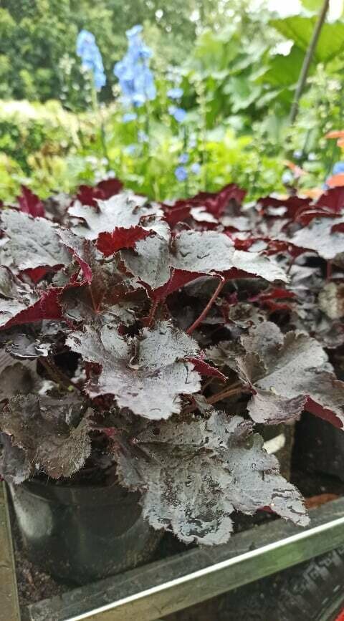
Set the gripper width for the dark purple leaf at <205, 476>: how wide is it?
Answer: I'd put it at 0.090 m.
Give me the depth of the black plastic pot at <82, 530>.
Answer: The depth is 0.611 m.
